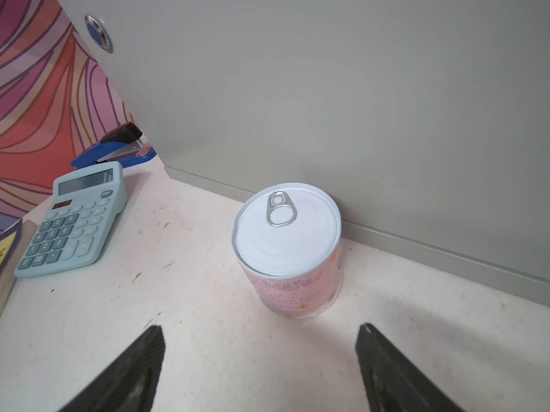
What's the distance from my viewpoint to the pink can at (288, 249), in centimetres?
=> 14.6
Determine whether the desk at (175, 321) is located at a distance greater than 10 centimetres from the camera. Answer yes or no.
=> yes
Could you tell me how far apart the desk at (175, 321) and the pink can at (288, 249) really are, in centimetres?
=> 12.5
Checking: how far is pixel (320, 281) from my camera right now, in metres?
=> 0.146
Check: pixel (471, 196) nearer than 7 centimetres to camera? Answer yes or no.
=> no
